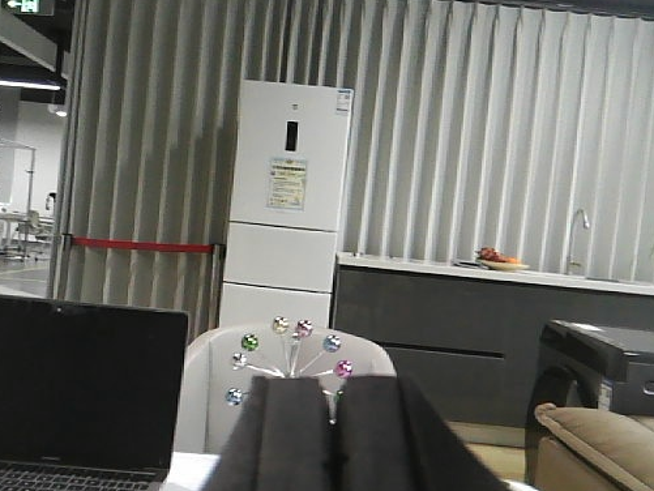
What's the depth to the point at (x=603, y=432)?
151.5 cm.

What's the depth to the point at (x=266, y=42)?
412.6 cm.

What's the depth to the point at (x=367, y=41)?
411.9 cm.

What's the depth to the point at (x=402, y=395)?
10.9 cm.

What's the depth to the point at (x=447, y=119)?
411.6 cm.

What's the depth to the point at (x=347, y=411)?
10.7 cm.

